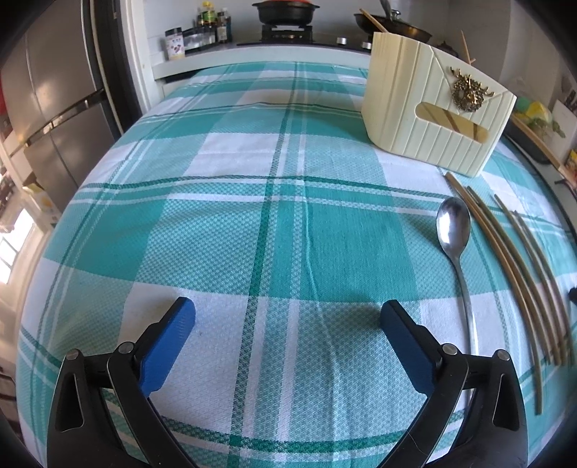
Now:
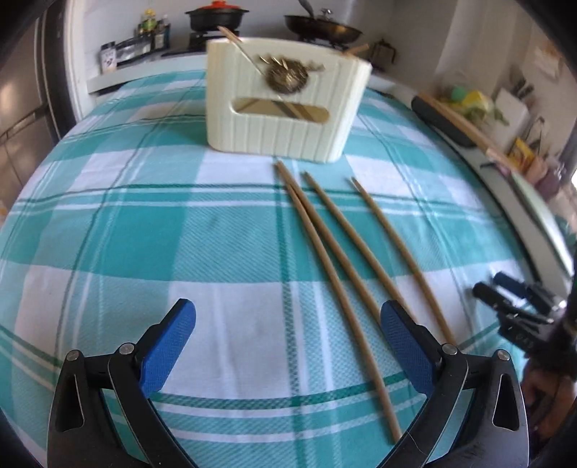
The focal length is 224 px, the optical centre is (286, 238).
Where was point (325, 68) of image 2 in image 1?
[494, 94]
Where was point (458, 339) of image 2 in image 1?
[561, 334]
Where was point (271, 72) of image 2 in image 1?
[458, 86]
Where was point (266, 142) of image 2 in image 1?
[435, 151]
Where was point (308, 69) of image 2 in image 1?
[484, 92]
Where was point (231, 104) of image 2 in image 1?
[415, 109]
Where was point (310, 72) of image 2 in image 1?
[484, 95]
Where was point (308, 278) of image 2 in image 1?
[503, 287]
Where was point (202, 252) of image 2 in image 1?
[434, 267]
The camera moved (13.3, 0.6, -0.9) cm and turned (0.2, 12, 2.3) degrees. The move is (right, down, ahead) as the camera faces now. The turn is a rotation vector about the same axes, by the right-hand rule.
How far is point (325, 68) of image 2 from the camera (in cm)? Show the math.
In image 1: (494, 94)
Lens distortion: too large to triangulate
Depth by eye ≈ 15.3 cm
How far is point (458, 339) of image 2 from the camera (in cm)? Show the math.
In image 1: (561, 334)
Lens distortion: too large to triangulate
Depth by eye ≈ 13.6 cm
